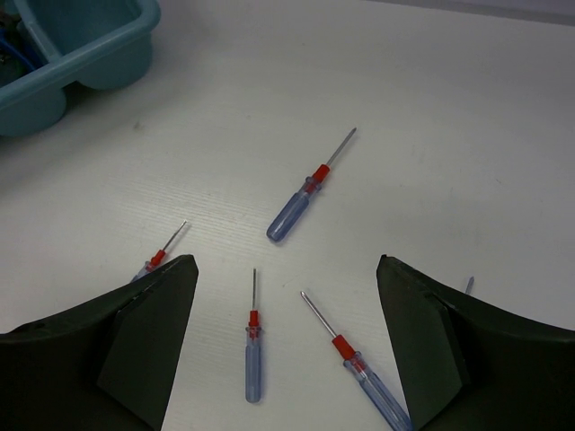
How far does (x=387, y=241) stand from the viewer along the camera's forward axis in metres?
0.376

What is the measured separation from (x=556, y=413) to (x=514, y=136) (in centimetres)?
43.3

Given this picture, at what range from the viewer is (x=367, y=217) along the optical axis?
385 millimetres

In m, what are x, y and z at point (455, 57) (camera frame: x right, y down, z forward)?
(0.216, -0.199, 0.444)

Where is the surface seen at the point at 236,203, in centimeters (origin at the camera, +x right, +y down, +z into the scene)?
(-5.4, -1.2, 40.1)

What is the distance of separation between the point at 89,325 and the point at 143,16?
15.82 inches

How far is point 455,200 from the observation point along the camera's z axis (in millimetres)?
384

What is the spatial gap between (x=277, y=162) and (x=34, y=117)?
0.291m

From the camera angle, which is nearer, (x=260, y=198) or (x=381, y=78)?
(x=260, y=198)

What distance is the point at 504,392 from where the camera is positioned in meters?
0.061

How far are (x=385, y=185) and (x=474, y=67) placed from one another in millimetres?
200

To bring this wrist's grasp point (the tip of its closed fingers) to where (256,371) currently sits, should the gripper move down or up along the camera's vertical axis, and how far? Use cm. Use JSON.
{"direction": "down", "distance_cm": 12.9}

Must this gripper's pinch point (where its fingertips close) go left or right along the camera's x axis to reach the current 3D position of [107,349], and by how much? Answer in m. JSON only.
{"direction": "left", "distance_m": 0.040}

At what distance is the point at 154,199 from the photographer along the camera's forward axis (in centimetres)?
41.0

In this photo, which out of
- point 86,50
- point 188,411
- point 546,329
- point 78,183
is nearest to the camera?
point 546,329

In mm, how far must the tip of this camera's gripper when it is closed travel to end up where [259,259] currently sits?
233

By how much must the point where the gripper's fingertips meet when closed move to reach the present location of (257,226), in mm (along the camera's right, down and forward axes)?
(-30, -7, 241)

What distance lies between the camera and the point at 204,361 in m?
0.350

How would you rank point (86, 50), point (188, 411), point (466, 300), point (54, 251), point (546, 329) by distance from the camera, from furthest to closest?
point (54, 251) → point (86, 50) → point (188, 411) → point (466, 300) → point (546, 329)

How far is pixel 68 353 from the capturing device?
66 mm

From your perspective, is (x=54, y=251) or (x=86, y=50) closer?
(x=86, y=50)

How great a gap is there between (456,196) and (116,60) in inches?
16.37

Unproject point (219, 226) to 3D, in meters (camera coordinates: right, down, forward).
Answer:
(-0.072, 0.014, 0.394)

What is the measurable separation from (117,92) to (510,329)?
1.664 ft

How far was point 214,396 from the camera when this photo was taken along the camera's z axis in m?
0.339

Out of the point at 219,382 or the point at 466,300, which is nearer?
the point at 466,300

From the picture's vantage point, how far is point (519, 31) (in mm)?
450
